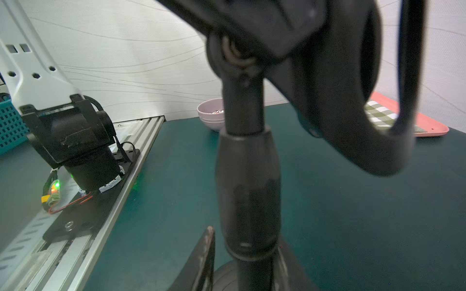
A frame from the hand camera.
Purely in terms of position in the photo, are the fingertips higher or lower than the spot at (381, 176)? lower
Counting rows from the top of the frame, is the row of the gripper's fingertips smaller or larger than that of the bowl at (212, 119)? larger
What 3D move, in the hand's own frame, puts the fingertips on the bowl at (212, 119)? left 6.4 centimeters, down 5.0 centimeters, forward 34.0 centimeters
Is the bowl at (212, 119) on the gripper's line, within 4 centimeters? nope
